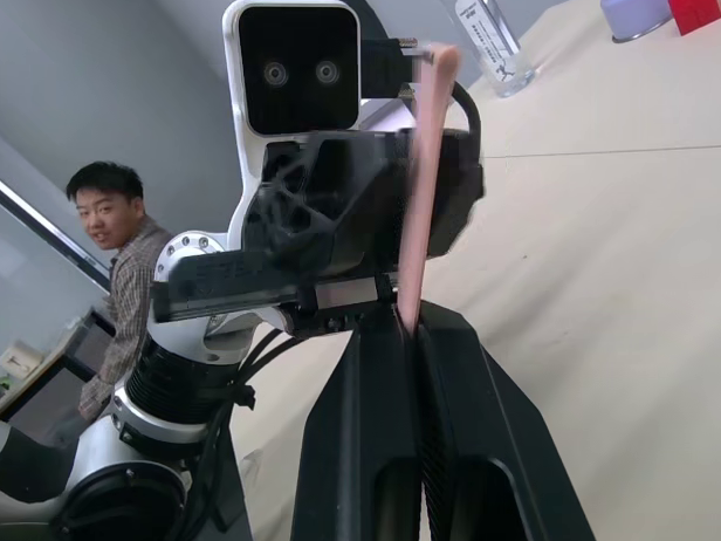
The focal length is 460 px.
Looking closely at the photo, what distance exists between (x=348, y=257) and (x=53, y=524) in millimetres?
264

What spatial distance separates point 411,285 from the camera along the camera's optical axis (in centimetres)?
8.1

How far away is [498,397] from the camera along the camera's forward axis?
67 millimetres

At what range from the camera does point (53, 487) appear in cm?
26.2

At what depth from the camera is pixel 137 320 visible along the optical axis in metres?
1.19

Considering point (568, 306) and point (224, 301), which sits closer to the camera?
point (224, 301)

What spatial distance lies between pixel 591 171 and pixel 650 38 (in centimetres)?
21.5

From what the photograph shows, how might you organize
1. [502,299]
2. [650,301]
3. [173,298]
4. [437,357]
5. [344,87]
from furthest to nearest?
[502,299]
[650,301]
[344,87]
[173,298]
[437,357]

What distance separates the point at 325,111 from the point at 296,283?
0.233ft

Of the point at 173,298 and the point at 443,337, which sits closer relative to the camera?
the point at 443,337

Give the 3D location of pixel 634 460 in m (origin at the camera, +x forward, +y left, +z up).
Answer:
(0.189, -0.114, -0.079)

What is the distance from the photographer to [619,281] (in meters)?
0.26

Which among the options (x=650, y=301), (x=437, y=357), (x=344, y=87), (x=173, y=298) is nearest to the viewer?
(x=437, y=357)

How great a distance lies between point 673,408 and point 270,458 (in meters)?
0.28

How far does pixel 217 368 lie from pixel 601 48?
53.6 centimetres

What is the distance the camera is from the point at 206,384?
0.880ft

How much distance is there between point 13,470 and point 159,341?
106 millimetres

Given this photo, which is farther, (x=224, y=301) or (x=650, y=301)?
(x=650, y=301)

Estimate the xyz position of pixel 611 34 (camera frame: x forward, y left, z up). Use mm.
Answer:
(528, -291, 274)

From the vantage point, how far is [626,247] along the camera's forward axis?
0.908 feet

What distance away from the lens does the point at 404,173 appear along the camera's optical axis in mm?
84

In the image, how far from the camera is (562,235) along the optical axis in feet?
1.06

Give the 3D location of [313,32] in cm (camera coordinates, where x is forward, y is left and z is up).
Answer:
(15.8, 1.6, 8.2)
